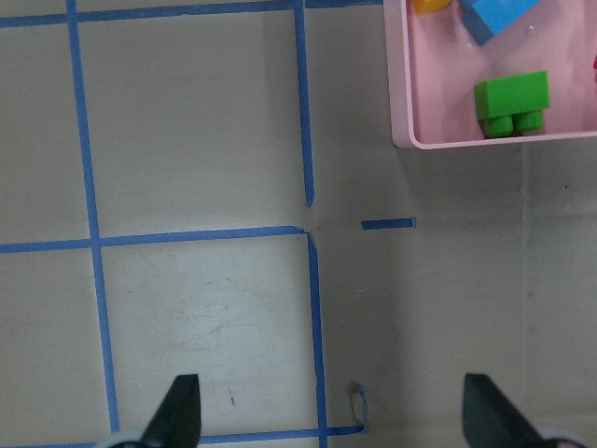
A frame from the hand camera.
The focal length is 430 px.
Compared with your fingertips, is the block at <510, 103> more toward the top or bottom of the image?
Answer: top
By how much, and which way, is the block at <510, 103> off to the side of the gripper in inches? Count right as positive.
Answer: +7.8
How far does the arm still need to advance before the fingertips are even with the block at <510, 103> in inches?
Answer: 11.8
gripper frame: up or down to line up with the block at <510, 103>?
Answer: up
